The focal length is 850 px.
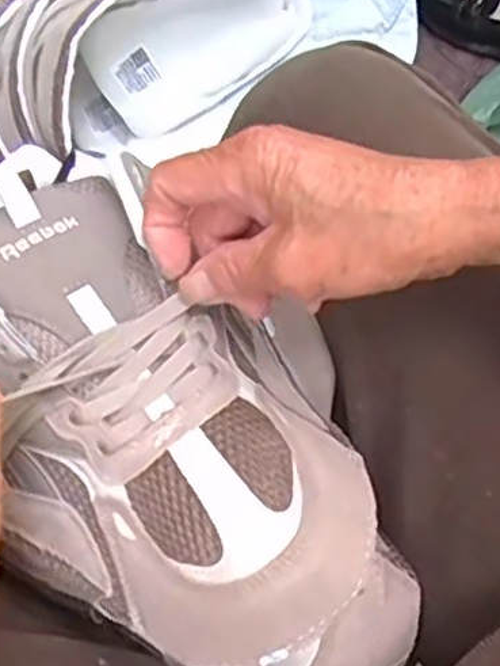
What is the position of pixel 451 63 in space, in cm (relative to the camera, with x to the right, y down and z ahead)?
(23.7, -31.6, 95.6)

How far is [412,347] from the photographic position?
37.8cm

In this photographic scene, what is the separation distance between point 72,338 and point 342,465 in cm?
12.0

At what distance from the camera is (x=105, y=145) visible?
1.774ft

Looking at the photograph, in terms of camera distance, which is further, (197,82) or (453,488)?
(197,82)

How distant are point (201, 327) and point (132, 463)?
6.1 cm

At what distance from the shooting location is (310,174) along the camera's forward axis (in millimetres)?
296

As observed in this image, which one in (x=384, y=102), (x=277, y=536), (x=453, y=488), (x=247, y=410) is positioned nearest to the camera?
(x=277, y=536)

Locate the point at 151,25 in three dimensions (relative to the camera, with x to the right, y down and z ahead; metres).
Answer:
(-0.059, -0.182, 0.489)

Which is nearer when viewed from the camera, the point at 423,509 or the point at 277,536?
the point at 277,536

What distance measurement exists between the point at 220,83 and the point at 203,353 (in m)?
0.235

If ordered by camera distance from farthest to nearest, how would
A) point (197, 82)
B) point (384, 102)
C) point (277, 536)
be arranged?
1. point (197, 82)
2. point (384, 102)
3. point (277, 536)

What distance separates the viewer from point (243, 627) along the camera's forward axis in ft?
1.030

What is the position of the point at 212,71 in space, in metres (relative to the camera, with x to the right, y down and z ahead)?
(-0.024, -0.163, 0.515)

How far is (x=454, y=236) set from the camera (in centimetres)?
28.6

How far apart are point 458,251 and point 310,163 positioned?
0.060 metres

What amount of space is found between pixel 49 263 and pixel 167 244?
0.185 ft

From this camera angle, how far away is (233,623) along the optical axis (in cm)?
31.4

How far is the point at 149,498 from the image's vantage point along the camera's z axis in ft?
1.083

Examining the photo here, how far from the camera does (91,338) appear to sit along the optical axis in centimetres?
35.0

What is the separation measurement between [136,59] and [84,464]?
0.880ft

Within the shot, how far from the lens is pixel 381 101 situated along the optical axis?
0.429 meters

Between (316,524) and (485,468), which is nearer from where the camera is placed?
(316,524)
